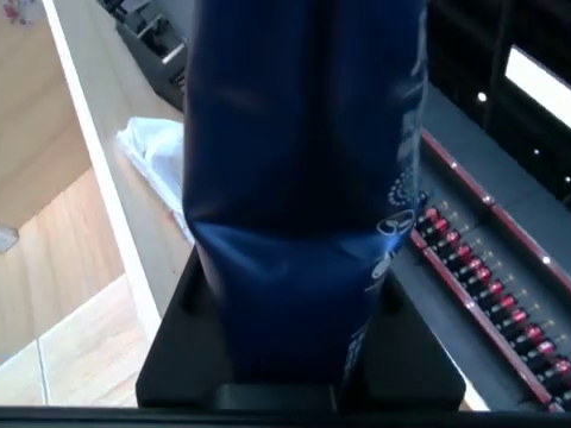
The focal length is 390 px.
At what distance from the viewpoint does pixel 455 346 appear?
215.2 centimetres

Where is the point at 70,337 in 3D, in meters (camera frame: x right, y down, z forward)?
(-0.220, 0.126, 0.379)

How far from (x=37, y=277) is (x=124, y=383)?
110.8 cm

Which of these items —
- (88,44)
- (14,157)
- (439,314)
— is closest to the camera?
(88,44)

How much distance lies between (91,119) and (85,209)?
2.791ft

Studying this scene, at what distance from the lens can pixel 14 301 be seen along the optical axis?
3.919ft

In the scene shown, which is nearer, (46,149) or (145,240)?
(145,240)

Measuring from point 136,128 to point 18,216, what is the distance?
0.93 metres

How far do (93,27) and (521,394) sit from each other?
91.72 inches

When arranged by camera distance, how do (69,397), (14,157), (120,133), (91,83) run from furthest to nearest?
(14,157)
(91,83)
(120,133)
(69,397)

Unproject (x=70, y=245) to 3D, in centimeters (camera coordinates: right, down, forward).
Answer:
(-69.4, 10.3, 119.9)

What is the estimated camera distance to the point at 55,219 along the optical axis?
1237 millimetres

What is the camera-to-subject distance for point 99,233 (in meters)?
1.17

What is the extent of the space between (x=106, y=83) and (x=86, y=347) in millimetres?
438

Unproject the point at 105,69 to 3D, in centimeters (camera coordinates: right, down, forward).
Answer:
(-31.9, -25.6, 66.2)

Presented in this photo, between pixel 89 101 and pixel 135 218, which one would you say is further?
pixel 89 101

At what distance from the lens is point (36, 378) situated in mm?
385

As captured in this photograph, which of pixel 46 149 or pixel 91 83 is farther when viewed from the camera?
pixel 46 149

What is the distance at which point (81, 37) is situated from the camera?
661 millimetres

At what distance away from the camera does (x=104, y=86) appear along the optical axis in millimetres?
600

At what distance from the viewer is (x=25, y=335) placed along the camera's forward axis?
3.695 feet

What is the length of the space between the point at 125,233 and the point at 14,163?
35.60 inches

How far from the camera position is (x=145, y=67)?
918 millimetres
